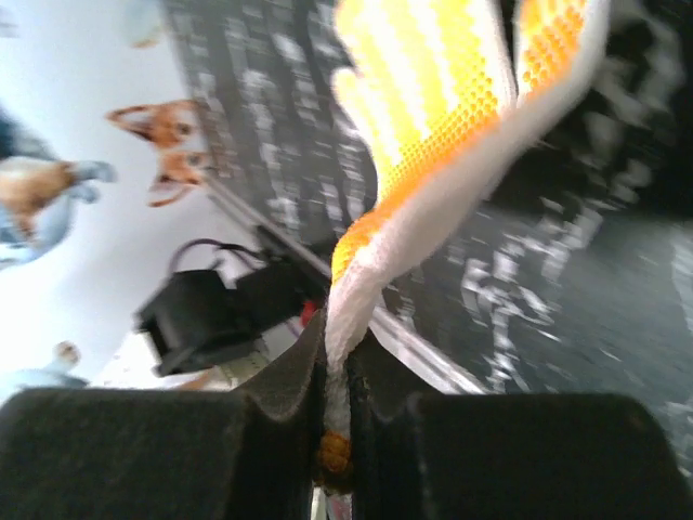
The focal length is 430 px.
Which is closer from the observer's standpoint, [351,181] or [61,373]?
[351,181]

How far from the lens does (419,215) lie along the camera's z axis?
114mm

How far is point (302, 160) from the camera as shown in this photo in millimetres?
334

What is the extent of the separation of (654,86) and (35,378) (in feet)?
2.62

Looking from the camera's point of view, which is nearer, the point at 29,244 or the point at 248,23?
the point at 248,23

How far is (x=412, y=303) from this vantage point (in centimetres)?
28.0

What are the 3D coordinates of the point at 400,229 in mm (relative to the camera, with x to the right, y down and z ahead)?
(14, -9, 113)

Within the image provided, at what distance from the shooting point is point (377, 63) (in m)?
0.20

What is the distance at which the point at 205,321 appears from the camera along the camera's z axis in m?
0.36

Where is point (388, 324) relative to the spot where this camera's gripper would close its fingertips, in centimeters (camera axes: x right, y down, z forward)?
(3.3, 2.6, 17.3)

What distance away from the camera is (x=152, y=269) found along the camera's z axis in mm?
675

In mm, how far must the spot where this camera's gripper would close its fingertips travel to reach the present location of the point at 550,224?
90

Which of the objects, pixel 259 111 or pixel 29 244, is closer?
pixel 259 111

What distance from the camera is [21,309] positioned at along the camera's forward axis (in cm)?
59.3

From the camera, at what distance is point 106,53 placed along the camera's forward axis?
53.4cm

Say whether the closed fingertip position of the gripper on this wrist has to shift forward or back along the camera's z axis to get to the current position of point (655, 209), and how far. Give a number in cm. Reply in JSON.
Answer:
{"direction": "back", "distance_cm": 2.0}

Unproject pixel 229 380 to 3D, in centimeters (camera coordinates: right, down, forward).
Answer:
(-22.1, 21.7, 79.1)

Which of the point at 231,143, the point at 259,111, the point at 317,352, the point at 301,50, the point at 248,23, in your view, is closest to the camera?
the point at 317,352

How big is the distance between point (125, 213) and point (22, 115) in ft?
0.55

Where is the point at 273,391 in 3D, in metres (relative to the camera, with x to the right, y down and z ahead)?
(-0.014, 0.024, 0.079)

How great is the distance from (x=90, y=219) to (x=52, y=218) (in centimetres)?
4.5

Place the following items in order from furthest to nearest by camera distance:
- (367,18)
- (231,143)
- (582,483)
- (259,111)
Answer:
(231,143), (259,111), (367,18), (582,483)

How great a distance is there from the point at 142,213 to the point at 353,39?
529 mm

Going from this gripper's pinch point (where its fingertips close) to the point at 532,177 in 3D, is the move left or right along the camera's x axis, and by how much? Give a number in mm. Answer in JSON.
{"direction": "right", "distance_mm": 73}

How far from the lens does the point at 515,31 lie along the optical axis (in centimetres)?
14.2

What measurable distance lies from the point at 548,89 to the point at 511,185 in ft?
0.16

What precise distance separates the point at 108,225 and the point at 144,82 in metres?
0.21
